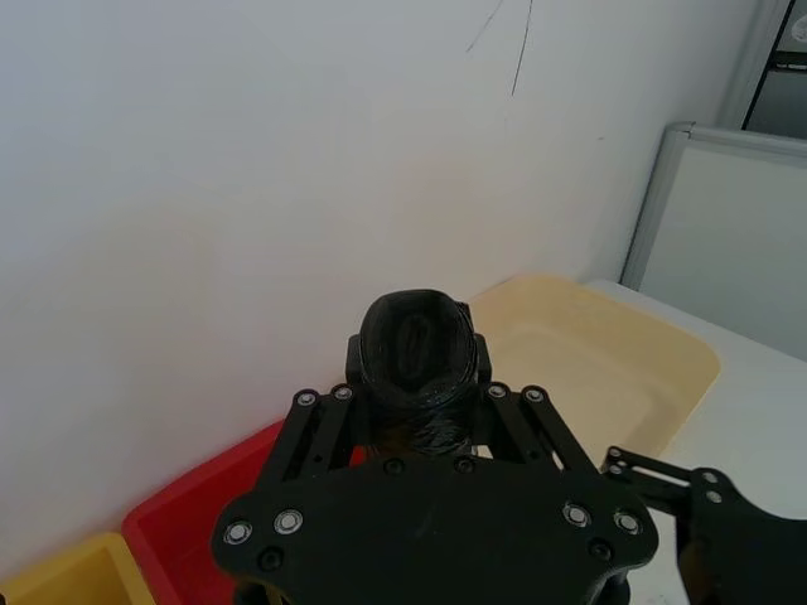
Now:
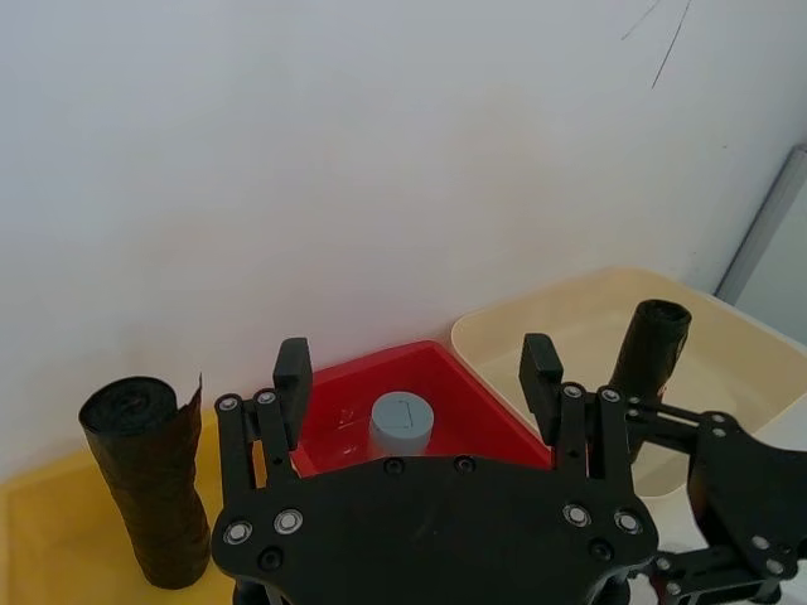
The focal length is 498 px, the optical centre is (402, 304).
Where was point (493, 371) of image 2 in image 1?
hidden
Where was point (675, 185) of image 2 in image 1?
[559, 186]
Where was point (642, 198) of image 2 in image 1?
[528, 205]
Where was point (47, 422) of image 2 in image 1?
out of view
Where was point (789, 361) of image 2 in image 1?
[696, 350]
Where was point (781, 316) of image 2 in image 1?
[684, 292]
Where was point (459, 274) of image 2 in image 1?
[342, 326]
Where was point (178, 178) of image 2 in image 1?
out of view
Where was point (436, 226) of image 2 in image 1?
[301, 284]
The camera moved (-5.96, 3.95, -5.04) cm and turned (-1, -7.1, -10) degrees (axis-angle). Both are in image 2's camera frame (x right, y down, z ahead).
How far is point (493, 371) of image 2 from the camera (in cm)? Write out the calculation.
Match in image 1: hidden, so can't triangulate
Estimated depth ≈ 59.8 cm
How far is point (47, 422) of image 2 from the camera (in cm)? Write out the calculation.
Match in image 1: out of view, so can't triangulate
Estimated depth ≈ 33.8 cm
